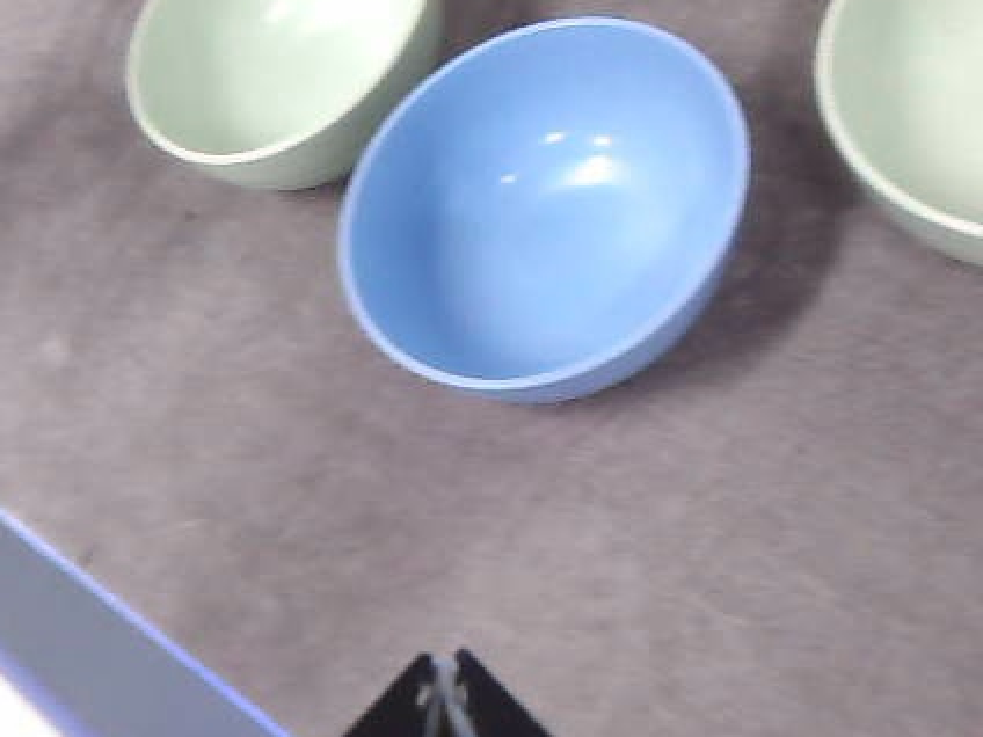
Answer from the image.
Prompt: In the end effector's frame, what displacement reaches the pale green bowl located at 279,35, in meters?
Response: Estimate: 0.072m left, 0.087m up and 0.389m forward.

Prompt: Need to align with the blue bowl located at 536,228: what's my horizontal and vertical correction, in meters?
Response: Just 0.035m right and 0.018m up.

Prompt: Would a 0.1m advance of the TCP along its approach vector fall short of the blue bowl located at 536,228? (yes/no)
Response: Yes.

